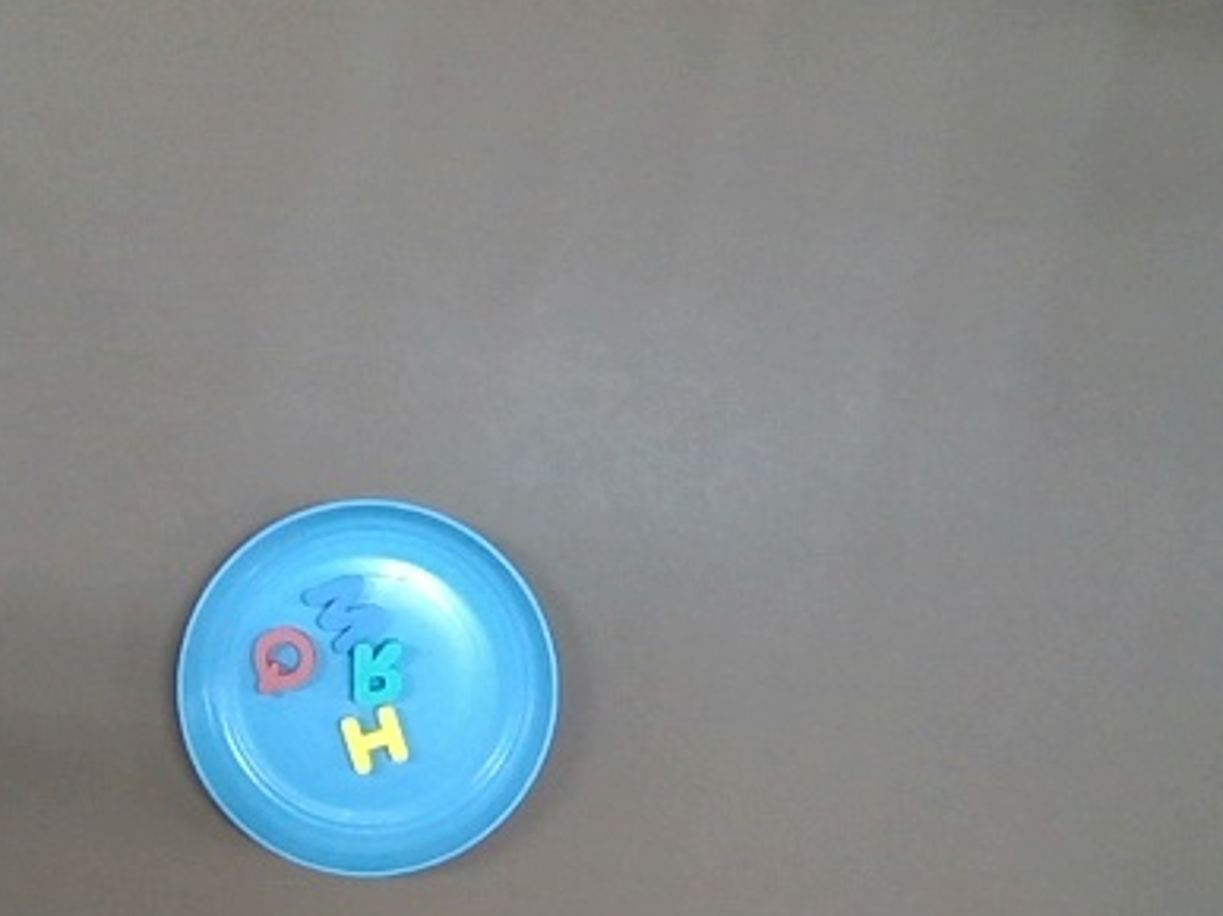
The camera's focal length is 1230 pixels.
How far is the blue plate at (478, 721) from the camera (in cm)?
64.1
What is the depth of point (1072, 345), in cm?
66.9
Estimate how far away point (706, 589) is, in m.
0.666
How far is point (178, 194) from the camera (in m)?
0.645
